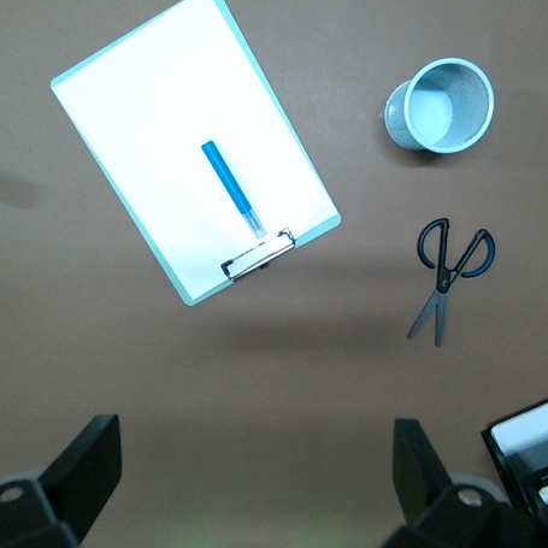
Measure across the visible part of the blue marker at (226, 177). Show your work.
Physical size ≈ 12.6 cm
Endpoints: (207, 144), (261, 236)
Size in pixels = √((261 − 207)² + (236 − 144)²) = 107 px
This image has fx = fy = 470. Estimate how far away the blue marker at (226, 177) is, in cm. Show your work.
Distance from the camera = focal length × physical size ÷ size in pixels = 470 × 12.6 ÷ 107 = 55.3 cm
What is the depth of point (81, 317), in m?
0.588
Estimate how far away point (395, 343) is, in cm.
60.3
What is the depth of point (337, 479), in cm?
63.7
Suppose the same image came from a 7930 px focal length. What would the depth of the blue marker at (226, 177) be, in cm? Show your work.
Distance from the camera = focal length × physical size ÷ size in pixels = 7930 × 12.6 ÷ 107 = 933.8 cm
